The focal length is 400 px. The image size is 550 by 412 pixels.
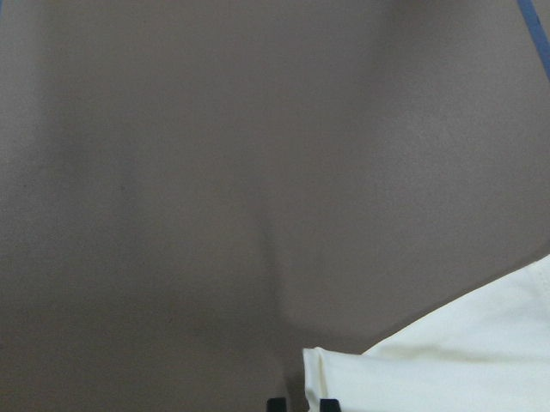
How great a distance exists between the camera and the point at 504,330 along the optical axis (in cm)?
21.7

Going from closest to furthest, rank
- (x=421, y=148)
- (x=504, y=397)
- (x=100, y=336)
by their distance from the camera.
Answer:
1. (x=504, y=397)
2. (x=100, y=336)
3. (x=421, y=148)

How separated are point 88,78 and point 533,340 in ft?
1.08

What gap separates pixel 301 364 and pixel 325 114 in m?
0.16

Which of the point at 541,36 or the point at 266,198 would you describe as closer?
the point at 266,198

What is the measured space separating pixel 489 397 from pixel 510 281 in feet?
0.21

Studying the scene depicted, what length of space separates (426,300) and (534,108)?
148mm

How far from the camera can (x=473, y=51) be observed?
276 mm

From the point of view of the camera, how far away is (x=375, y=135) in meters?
0.26

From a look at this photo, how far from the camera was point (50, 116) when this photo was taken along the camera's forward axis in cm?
28.1

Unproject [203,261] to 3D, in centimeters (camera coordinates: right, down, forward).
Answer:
(-4.4, 3.2, 24.1)

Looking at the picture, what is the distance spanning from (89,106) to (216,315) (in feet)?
0.57

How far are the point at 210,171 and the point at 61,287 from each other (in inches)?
4.52

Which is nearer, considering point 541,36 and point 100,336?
point 100,336

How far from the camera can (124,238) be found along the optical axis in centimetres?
24.9

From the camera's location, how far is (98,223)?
253mm

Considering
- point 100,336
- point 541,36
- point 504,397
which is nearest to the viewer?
point 504,397

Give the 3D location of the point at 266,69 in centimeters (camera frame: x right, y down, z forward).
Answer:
(-0.6, -9.8, 28.2)

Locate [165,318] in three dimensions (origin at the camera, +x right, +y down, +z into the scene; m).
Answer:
(-0.064, 0.064, 0.232)

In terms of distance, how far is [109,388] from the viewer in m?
0.22

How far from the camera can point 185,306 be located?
0.23 metres

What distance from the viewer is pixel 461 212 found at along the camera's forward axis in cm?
24.1

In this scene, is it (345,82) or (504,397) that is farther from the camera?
(345,82)
